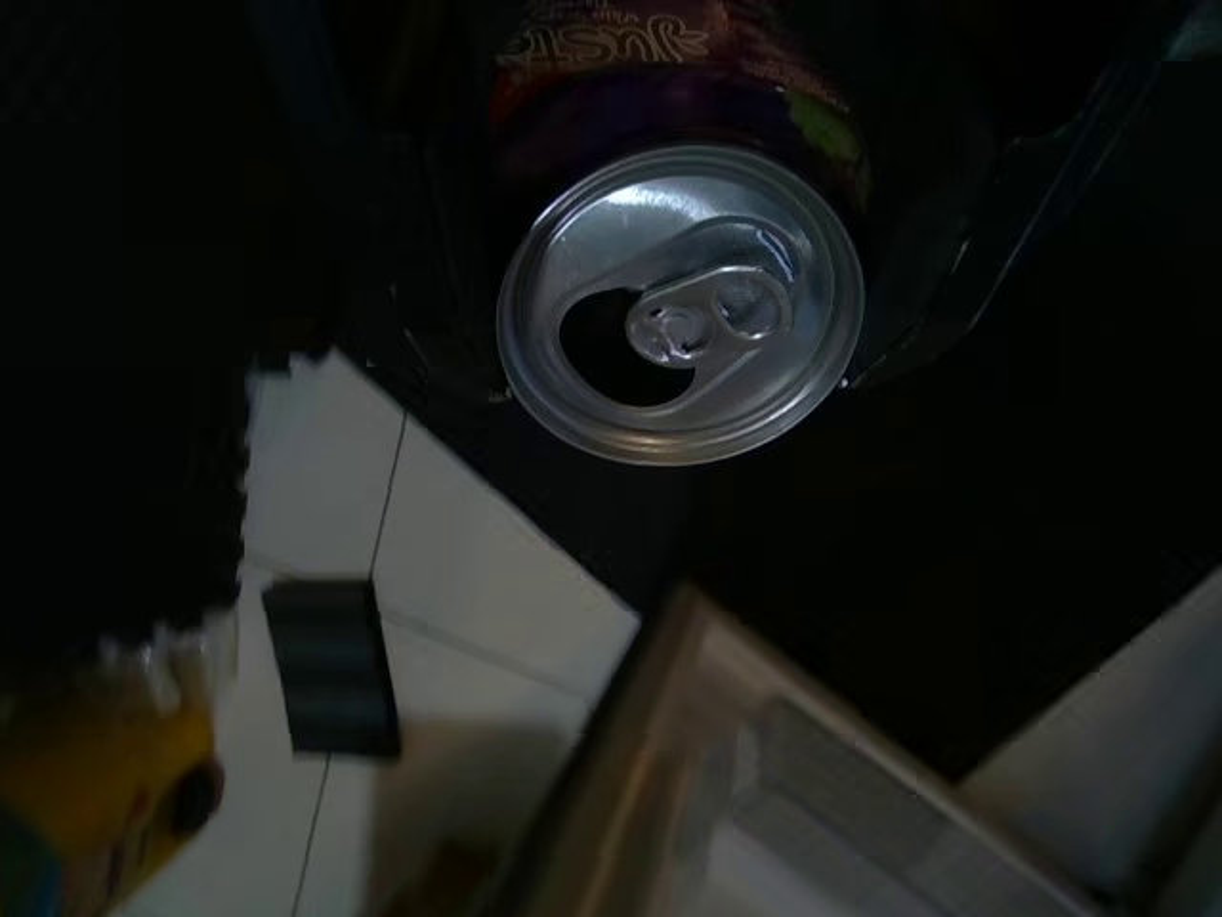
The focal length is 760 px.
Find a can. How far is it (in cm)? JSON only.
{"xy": [684, 170], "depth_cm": 7.0}
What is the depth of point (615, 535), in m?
0.718
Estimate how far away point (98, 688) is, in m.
0.840
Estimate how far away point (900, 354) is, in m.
0.082
